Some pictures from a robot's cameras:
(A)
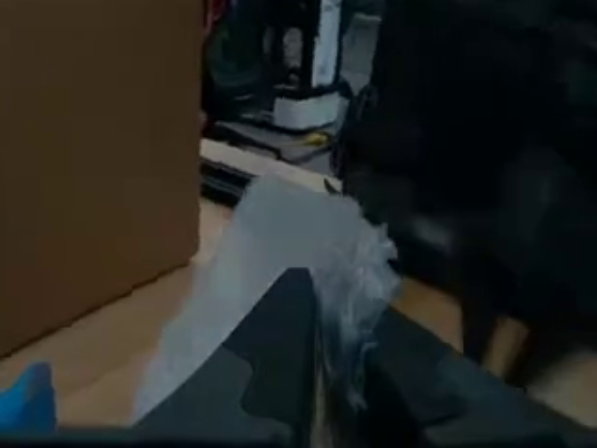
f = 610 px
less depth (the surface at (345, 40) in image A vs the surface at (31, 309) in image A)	The surface at (31, 309) in image A
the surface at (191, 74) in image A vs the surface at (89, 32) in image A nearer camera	The surface at (89, 32) in image A
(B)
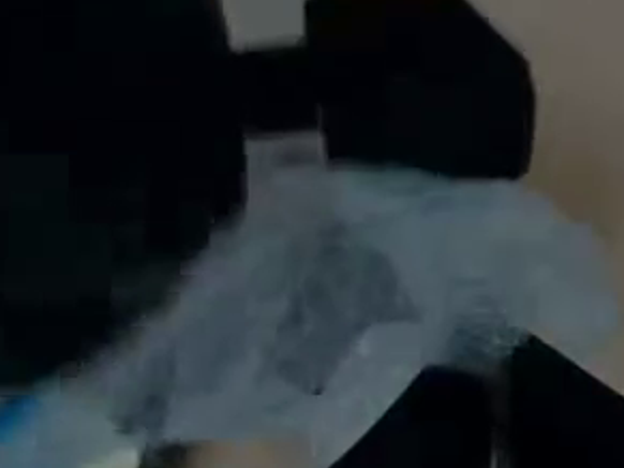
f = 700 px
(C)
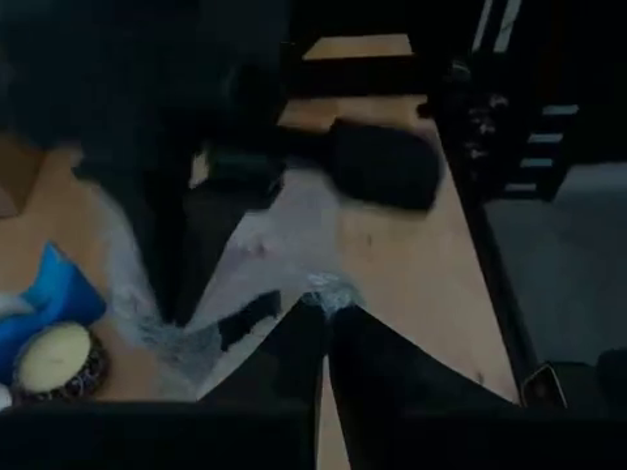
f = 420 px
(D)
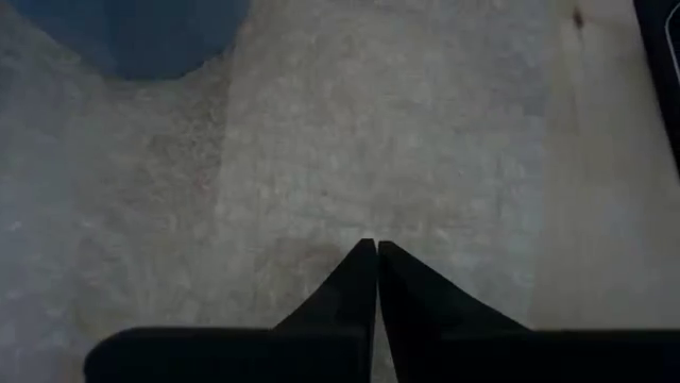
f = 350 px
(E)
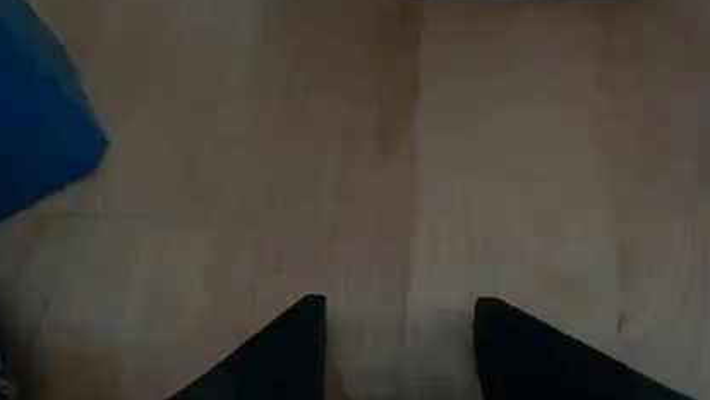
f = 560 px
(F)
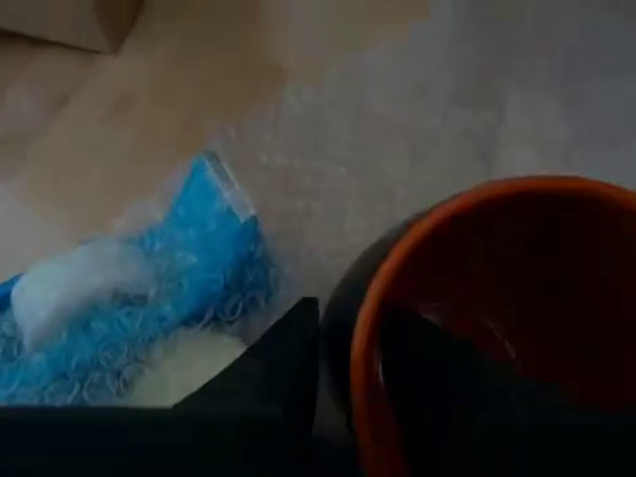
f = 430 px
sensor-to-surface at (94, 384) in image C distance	31.4 centimetres
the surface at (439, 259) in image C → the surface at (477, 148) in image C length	31.7 centimetres
